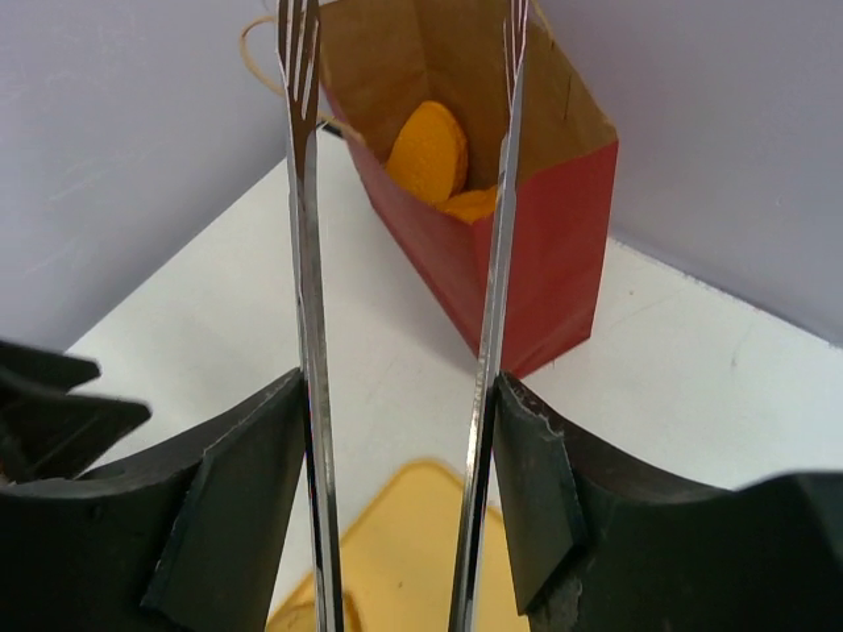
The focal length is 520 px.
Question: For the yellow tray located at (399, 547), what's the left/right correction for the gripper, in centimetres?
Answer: Estimate: 1.5 cm to the left.

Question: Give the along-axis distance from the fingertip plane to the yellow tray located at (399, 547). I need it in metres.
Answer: 0.058 m forward.

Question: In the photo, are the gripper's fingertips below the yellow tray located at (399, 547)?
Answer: No.

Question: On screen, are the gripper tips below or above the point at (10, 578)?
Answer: In the image, the gripper tips are above the point at (10, 578).

